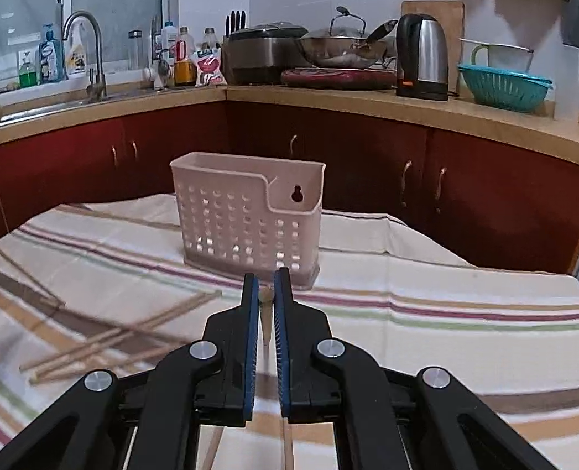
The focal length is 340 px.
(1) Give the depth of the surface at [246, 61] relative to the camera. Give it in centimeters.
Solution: About 110.3 centimeters.
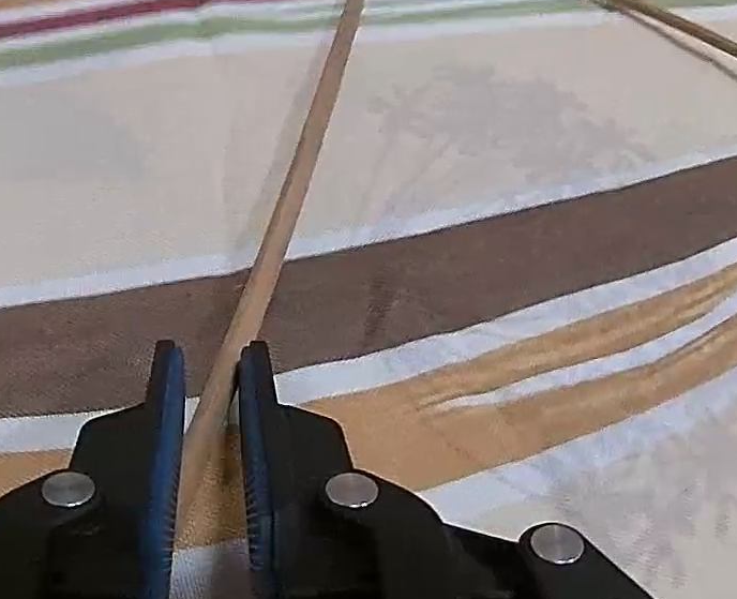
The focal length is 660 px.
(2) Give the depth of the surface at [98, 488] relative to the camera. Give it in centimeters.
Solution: About 7.5 centimeters.
